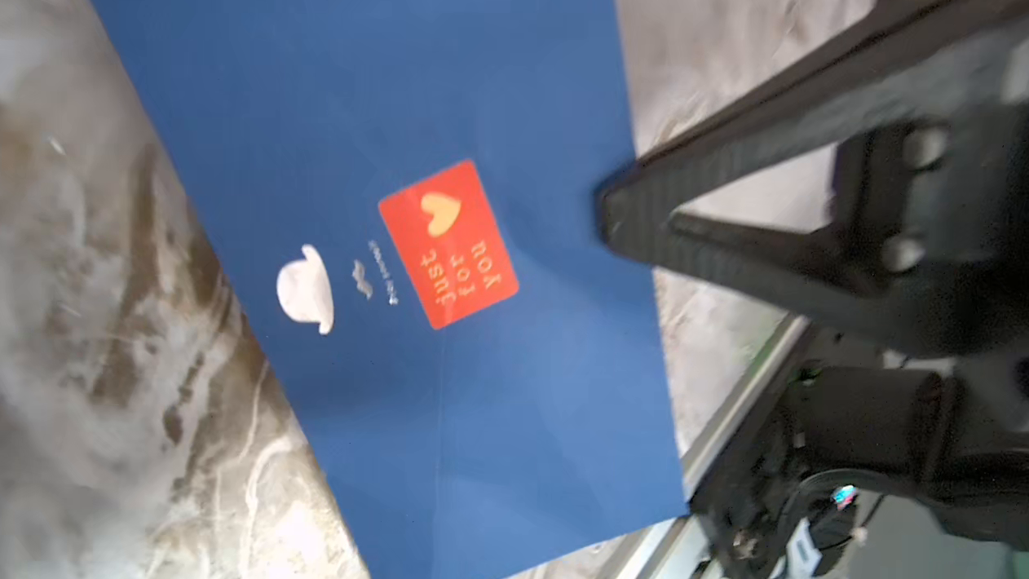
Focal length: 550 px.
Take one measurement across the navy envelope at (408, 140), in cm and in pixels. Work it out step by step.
True size ≈ 10.6 cm
Endpoints: (210, 237), (618, 38)
Apparent size = √((618 - 210)² + (237 - 38)²) = 454 px
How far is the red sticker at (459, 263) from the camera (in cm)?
13.4
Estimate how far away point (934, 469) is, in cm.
24.7
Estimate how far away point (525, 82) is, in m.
0.124
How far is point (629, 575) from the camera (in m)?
0.250
